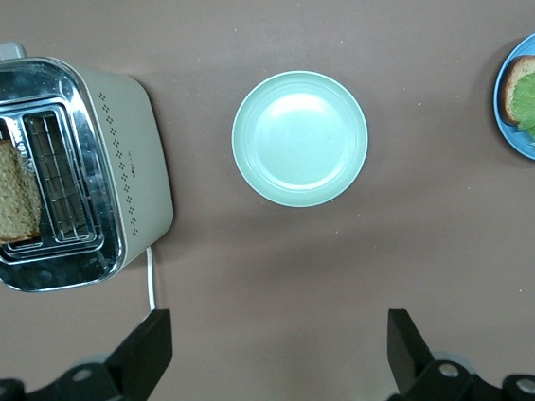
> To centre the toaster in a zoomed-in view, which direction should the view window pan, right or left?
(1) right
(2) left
(2) left
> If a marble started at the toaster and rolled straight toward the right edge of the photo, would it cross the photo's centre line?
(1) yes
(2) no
(1) yes
